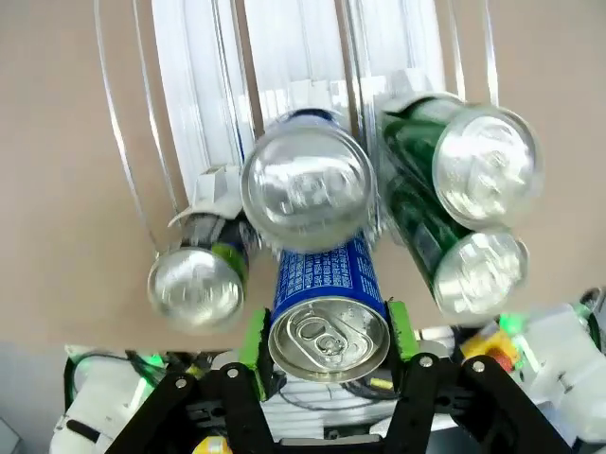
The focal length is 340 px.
**In terms of distance to the camera, which is greater: the point at [195, 233] or the point at [335, 109]?
a) the point at [195, 233]
b) the point at [335, 109]**
b)

**How far into the scene is the point at [404, 440], counting from the camera?
a) 39 mm
b) 79 mm**
b)

**Are the camera and the point at [173, 286] separated by more than 360 mm?
a) Yes
b) No**
b)

